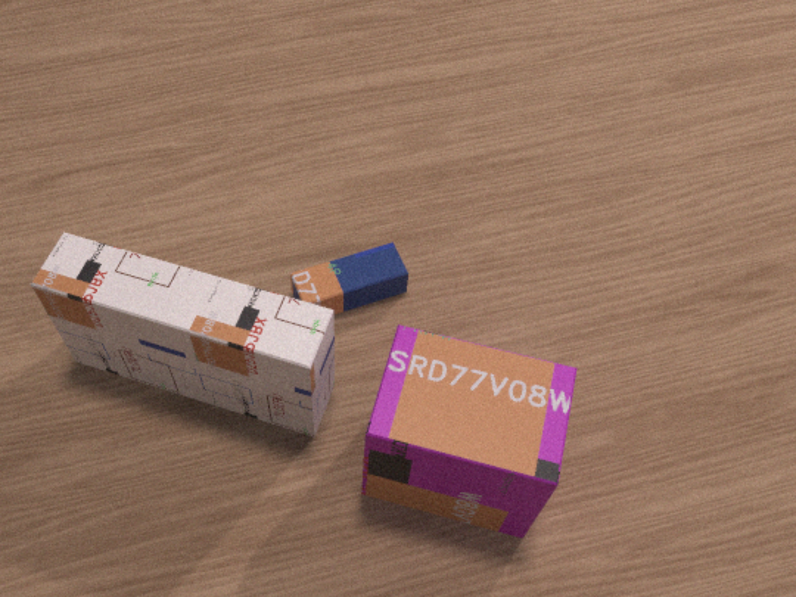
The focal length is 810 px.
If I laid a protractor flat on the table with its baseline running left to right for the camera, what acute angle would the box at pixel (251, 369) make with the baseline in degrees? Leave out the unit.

17

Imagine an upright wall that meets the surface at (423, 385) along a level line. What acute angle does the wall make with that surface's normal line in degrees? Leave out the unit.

0

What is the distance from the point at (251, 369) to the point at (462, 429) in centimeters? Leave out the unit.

9

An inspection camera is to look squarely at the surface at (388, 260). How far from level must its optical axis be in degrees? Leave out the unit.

90

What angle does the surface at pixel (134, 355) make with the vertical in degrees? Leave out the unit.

0

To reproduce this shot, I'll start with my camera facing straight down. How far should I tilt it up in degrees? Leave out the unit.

33

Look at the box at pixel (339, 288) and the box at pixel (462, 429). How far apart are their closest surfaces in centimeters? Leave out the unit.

5

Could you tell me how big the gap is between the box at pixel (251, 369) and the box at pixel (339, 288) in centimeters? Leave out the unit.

3

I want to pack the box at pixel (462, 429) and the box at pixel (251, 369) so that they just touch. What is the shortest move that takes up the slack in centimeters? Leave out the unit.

3

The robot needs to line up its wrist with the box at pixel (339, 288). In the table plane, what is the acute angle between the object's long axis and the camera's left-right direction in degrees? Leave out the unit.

22

